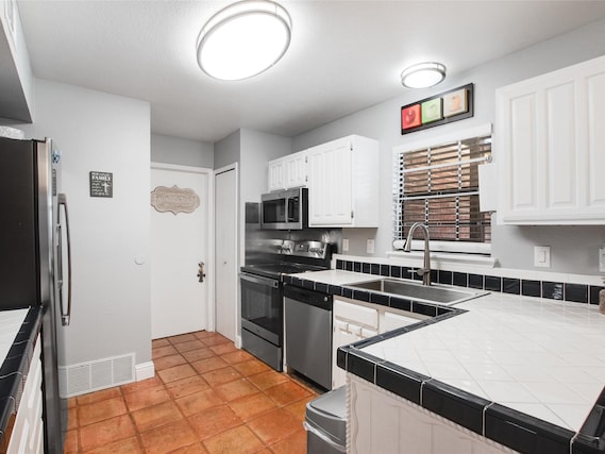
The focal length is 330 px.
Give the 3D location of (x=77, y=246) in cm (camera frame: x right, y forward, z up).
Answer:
(-178, 266, -15)

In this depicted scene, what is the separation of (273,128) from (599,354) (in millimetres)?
3331

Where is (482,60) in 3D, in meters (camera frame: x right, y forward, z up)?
(1.20, 2.20, 1.12)

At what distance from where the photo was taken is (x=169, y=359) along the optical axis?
3.38 metres

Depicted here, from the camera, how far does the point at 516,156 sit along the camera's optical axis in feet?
5.82

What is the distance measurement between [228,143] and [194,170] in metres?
0.60

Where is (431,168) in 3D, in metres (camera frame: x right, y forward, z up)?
(1.01, 2.58, 0.46)

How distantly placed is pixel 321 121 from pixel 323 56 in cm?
134

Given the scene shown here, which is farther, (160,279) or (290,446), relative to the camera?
(160,279)

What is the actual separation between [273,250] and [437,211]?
194cm

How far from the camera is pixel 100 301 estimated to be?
2748 millimetres

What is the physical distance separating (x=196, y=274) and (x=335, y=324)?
2.44 meters

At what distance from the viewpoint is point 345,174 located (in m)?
2.85

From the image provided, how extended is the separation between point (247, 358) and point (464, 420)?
2.95 m

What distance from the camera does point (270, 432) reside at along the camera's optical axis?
2176mm

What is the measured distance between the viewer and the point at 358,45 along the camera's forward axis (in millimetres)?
2041

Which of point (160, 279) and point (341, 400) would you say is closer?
point (341, 400)

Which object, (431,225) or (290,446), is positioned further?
(431,225)

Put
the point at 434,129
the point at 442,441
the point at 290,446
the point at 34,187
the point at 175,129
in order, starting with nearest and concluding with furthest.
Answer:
the point at 442,441 → the point at 34,187 → the point at 290,446 → the point at 434,129 → the point at 175,129

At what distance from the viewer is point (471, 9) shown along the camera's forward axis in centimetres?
170

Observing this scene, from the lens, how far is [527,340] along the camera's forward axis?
1.20m

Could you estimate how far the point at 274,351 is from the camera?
312 centimetres

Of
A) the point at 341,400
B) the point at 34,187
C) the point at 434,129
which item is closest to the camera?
the point at 341,400
